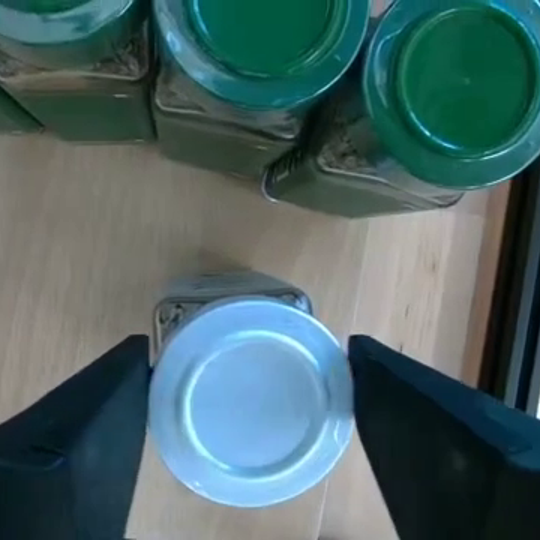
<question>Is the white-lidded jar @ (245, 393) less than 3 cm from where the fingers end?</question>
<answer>Yes.</answer>
